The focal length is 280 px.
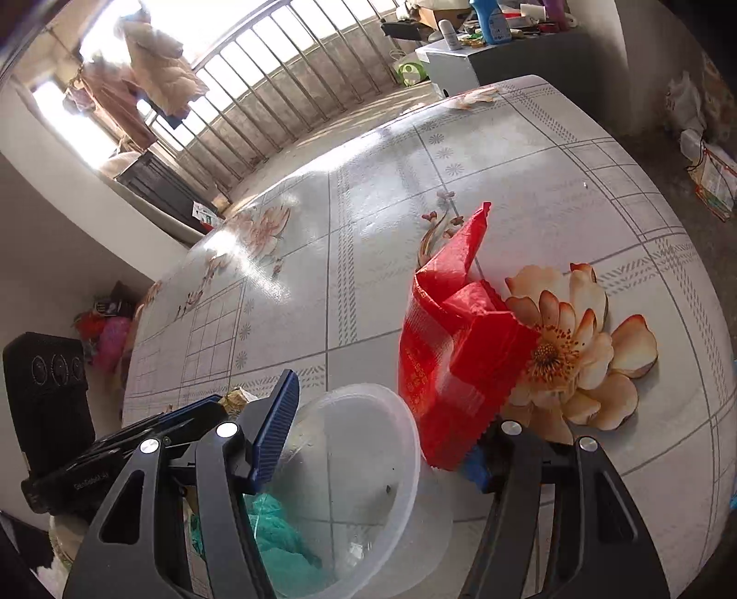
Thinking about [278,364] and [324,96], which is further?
[324,96]

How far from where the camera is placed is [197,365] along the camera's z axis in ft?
0.787

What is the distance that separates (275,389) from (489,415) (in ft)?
0.245

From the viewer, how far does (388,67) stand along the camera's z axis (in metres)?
1.493

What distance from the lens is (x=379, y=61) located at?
4.757 feet

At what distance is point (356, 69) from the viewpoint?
1.494 m

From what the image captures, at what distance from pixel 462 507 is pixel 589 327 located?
97 mm

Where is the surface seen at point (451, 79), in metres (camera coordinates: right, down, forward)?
(0.273, -0.714, 0.662)

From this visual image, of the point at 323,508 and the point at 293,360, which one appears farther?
the point at 293,360

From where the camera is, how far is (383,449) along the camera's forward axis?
0.124 m

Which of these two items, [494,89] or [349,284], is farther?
[494,89]

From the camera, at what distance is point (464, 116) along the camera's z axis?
0.208 metres

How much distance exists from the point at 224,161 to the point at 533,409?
2.561m

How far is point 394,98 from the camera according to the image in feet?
4.825

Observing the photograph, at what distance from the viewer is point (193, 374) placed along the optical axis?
0.778 ft

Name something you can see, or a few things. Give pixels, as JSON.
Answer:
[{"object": "clear bowl", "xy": [349, 460]}, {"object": "red wrapper", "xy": [455, 349]}]

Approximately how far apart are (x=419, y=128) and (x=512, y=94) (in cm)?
10.5

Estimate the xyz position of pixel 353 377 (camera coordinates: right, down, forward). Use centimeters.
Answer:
(-0.6, 3.9, 15.1)
